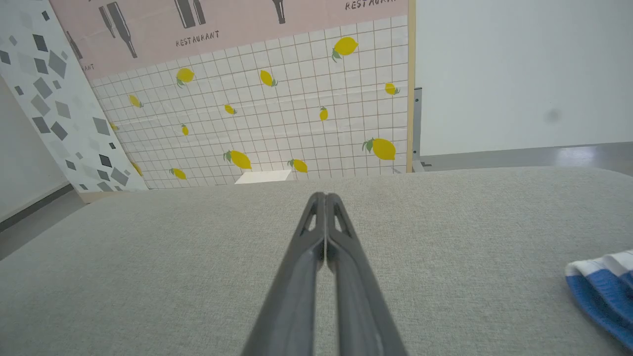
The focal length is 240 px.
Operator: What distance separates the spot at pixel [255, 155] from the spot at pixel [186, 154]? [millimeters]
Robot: Looks like 329 millimeters.
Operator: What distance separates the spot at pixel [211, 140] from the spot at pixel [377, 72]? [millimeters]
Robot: Looks like 692 millimeters.
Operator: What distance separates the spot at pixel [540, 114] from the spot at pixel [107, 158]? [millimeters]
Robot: Looks like 1884 millimeters.
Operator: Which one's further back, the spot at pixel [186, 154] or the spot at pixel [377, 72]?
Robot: the spot at pixel [186, 154]
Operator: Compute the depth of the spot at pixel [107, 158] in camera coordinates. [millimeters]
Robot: 1166 millimeters.
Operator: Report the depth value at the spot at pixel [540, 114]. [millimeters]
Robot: I'd estimate 889 millimeters.
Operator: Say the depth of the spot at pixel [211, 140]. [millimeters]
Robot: It's 1012 millimeters away.
